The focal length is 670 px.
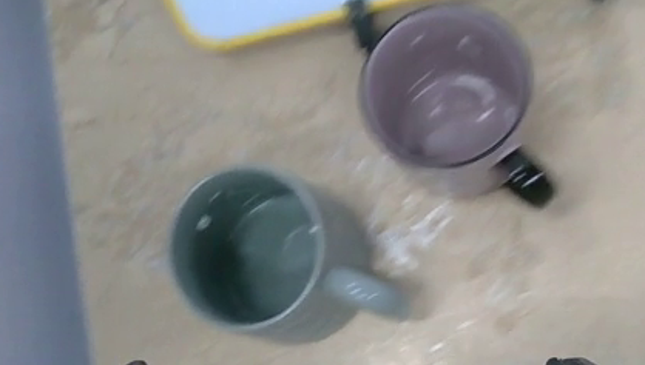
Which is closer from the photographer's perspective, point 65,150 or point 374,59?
point 374,59

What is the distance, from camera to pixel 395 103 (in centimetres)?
37.4

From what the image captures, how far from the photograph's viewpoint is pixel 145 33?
0.513 meters

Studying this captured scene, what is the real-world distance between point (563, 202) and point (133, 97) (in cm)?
31.1

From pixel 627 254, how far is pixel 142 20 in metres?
0.376

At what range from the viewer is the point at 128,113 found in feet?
1.647

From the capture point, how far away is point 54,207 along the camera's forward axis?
51.5 cm

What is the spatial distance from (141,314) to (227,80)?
173 mm

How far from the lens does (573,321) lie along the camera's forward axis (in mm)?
377

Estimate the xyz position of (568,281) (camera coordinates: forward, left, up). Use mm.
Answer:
(383, -148, -59)

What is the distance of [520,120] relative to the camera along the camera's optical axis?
327 mm

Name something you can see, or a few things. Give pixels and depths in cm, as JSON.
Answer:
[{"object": "dark purple mug", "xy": [446, 88], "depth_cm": 39.1}, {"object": "grey-green mug", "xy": [249, 253], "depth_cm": 43.8}]

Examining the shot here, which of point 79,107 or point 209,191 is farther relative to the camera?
point 79,107

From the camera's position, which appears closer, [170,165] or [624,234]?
[624,234]

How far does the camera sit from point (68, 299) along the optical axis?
49.3cm

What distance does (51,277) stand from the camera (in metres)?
0.487

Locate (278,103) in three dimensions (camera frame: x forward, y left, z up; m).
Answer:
(0.468, 0.028, 0.052)

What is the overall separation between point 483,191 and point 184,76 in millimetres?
230
